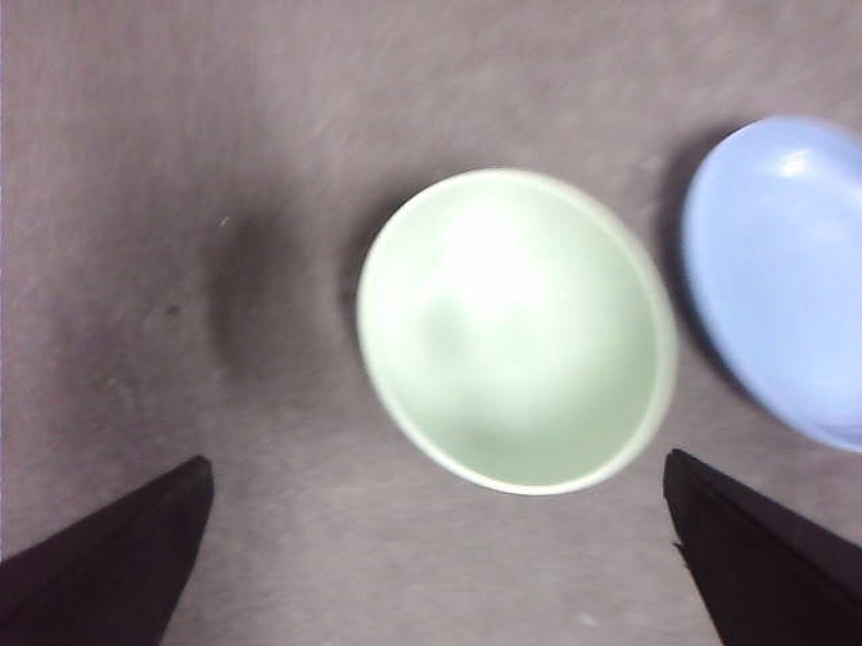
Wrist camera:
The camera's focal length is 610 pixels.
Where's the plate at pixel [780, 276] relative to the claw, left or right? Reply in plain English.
Should be right.
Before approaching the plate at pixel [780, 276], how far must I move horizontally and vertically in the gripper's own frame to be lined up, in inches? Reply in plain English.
The gripper should go 7.7 inches right and 1.1 inches down.
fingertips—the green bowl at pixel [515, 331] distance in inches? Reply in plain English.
approx 7.6 inches
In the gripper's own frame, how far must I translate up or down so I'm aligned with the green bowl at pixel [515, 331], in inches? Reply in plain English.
It's 1.6 inches down in the gripper's frame.
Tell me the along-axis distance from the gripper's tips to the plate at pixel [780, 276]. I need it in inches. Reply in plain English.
Around 9.5 inches to go.
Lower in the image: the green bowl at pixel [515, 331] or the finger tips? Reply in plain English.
The finger tips are lower in the image.
